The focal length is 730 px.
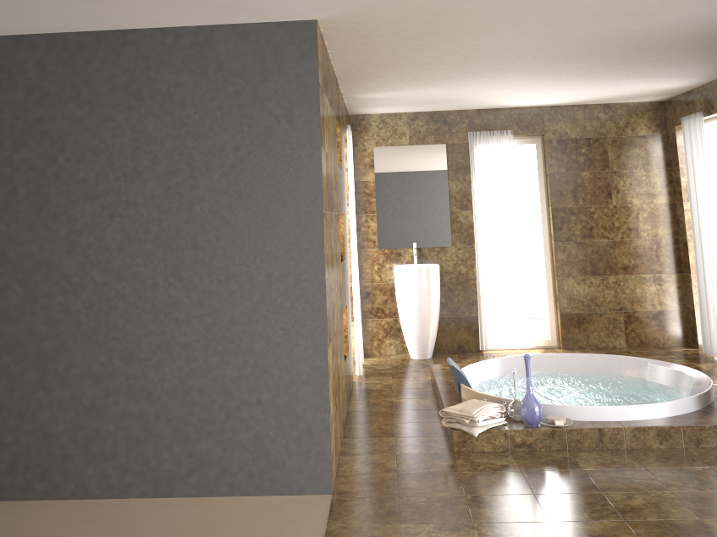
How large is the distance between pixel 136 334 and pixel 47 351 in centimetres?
49

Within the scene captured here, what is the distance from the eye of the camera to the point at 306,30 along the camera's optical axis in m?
3.91

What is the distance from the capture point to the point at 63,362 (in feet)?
13.4

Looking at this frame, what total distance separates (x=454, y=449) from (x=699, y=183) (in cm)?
393

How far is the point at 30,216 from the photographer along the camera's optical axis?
13.2 feet

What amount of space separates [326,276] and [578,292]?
4.44m

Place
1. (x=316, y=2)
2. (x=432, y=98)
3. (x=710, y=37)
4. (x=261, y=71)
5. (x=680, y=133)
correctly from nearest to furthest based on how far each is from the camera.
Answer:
(x=316, y=2) < (x=261, y=71) < (x=710, y=37) < (x=432, y=98) < (x=680, y=133)

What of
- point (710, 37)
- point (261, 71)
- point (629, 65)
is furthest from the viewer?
point (629, 65)

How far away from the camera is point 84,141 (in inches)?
157

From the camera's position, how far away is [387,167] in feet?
25.4

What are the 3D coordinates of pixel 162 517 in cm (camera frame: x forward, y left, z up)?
(384, 95, -117)

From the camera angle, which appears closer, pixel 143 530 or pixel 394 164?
pixel 143 530

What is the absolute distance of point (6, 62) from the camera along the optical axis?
3975mm

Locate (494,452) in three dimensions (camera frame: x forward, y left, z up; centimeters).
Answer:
(465, -80, -104)

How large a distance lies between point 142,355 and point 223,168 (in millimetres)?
1070

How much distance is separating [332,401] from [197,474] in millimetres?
778

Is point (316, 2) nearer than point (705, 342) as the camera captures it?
Yes

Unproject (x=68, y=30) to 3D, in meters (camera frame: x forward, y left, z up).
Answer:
(3.91, 1.64, 1.32)

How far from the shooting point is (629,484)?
13.3 ft

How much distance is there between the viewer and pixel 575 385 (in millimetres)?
5886

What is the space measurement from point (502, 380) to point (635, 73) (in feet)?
8.94

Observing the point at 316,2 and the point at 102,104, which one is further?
the point at 102,104

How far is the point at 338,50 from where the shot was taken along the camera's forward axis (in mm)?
4676
